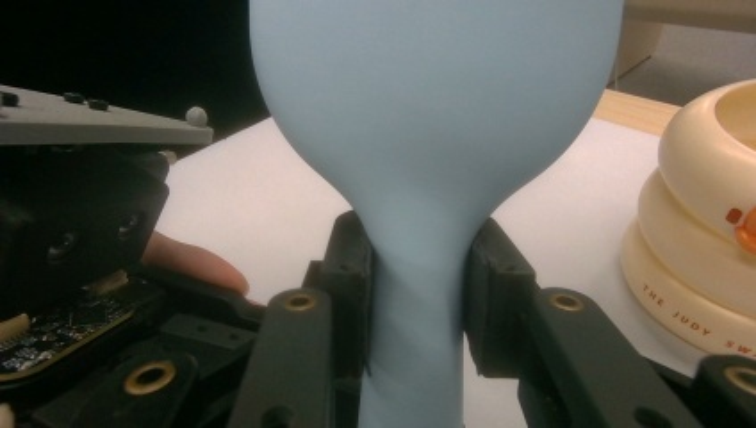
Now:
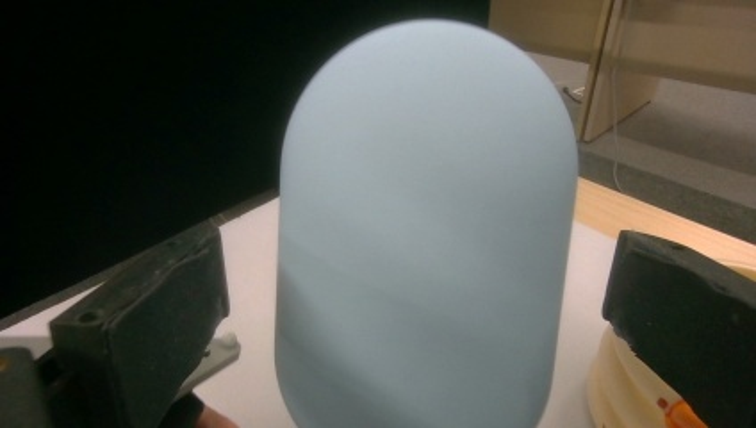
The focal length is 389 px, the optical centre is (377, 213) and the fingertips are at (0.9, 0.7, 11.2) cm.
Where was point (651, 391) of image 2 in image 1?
[717, 207]
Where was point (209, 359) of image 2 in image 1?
[172, 122]
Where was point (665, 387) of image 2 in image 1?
[740, 192]
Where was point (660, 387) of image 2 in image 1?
[732, 196]
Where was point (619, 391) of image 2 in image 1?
[667, 232]
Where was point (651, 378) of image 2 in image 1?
[718, 189]
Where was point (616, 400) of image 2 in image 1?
[662, 245]
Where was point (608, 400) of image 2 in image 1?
[652, 251]
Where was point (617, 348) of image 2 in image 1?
[664, 174]
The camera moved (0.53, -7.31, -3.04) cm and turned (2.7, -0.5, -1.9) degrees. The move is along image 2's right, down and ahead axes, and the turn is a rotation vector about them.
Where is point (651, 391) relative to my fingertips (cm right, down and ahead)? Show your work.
In image 1: (717, 207)
Lens distortion: small
Without the rotation = (717, 207) rotated by (-2.7, 0.5, 1.9) degrees = (723, 237)
Disparity in y = 237 - 391 = -154 px
Pixels from centre = 237 - 213 = 24 px
Depth = (focal length * move down - pixels from centre * move ahead) / disparity = (389 * (-7.31) - 24 * (-3.04)) / (-154) = (-2843.59 - (-72.96)) / (-154) = -2770.63 / (-154) = 18.0 cm
Right of the camera = (x - centre x) * depth / focal length = (651 - 377) * 18.0 / 389 = 12.7 cm
Down from the camera = (y - centre y) * depth / focal length = (391 - 213) * 18.0 / 389 = 8.2 cm
From the fingertips = (right, down, depth) - fingertips = (12.7, 8.2, 18.0) - (0.9, 0.7, 11.2) = (11.8, 7.5, 6.8) cm
Between the fingers? no
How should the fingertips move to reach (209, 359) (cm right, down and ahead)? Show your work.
In image 1: (172, 122)
Lens distortion: small
Without the rotation = (172, 122) rotated by (-2.7, 0.5, 1.9) degrees = (181, 135)
Disparity in y = 135 - 359 = -224 px
Pixels from centre = 135 - 213 = -78 px
Depth = (focal length * move down - pixels from centre * move ahead) / disparity = (389 * (-7.31) - (-78) * (-3.04)) / (-224) = (-2843.59 - 237.12) / (-224) = -3080.71 / (-224) = 13.8 cm
Right of the camera = (x - centre x) * depth / focal length = (209 - 377) * 13.8 / 389 = -6.0 cm
Down from the camera = (y - centre y) * depth / focal length = (359 - 213) * 13.8 / 389 = 5.2 cm
From the fingertips = (right, down, depth) - fingertips = (-6.0, 5.2, 13.8) - (0.9, 0.7, 11.2) = (-6.9, 4.5, 2.6) cm
Between the fingers? no
